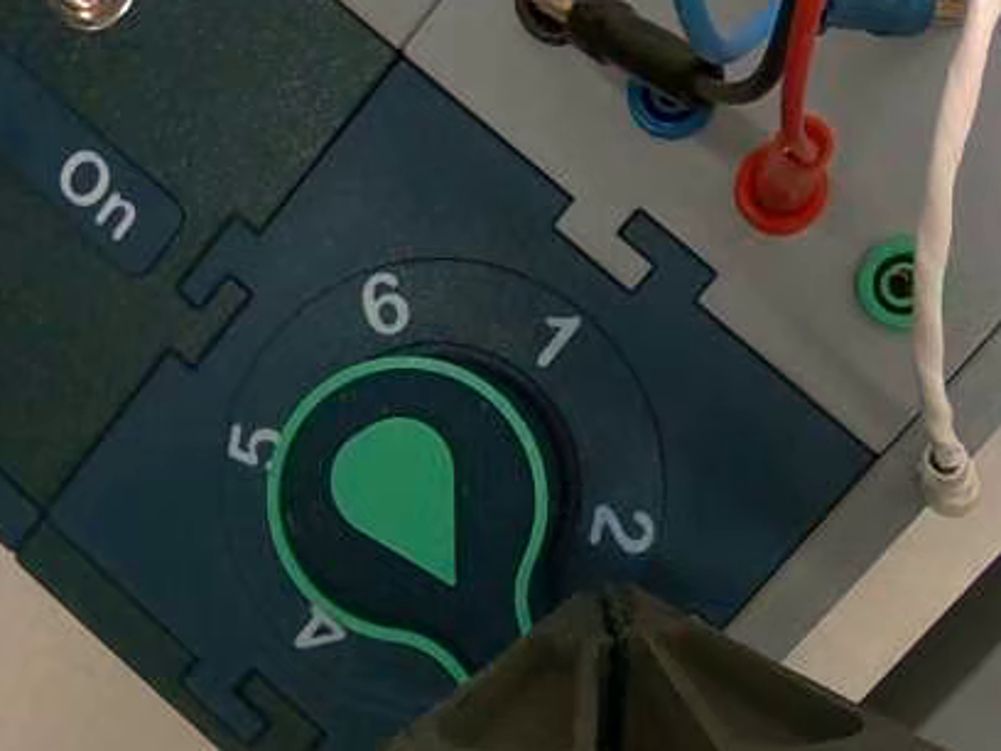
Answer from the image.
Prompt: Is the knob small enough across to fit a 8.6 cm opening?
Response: yes

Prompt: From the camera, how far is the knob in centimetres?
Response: Estimated at 15.1 cm.

